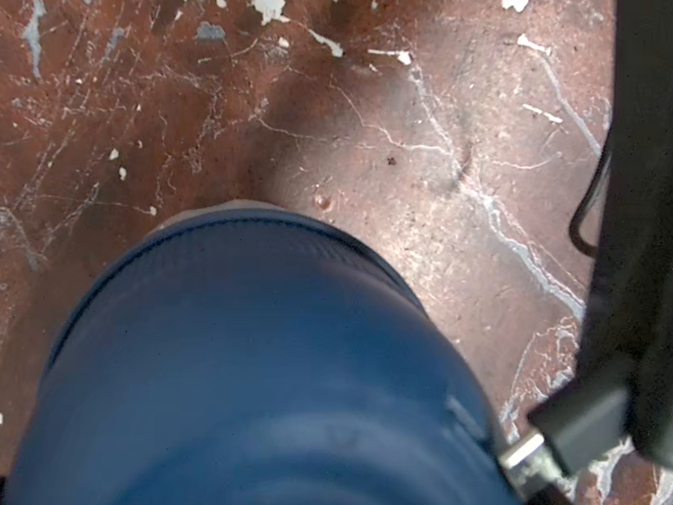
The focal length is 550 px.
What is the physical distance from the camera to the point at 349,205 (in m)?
0.18

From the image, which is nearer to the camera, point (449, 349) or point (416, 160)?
point (449, 349)

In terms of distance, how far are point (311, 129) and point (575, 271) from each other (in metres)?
0.11

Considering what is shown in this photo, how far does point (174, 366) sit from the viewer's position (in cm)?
7.4

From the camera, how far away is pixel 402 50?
0.589 feet

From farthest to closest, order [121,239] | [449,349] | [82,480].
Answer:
[121,239], [449,349], [82,480]

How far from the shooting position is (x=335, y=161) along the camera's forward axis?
0.595ft

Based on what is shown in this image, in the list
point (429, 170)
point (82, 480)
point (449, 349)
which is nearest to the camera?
point (82, 480)

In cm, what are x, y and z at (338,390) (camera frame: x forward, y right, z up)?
(7.5, 0.0, -1.6)

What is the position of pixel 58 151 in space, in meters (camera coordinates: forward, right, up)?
(0.158, -0.086, 0.029)

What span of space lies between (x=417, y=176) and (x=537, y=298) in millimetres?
61

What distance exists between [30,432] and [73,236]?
0.10 m

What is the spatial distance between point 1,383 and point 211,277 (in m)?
0.12

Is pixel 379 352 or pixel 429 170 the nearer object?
pixel 379 352

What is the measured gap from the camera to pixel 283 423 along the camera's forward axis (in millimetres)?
72

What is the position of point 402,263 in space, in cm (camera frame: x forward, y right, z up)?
(19.4, 2.1, -0.3)

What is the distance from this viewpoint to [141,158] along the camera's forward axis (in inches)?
6.50

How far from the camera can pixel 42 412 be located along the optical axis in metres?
0.08

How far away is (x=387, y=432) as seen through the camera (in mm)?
76

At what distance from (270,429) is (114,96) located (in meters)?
0.12

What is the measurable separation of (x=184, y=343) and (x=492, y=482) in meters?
0.05

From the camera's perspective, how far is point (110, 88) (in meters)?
0.16

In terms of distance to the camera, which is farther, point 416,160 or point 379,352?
point 416,160
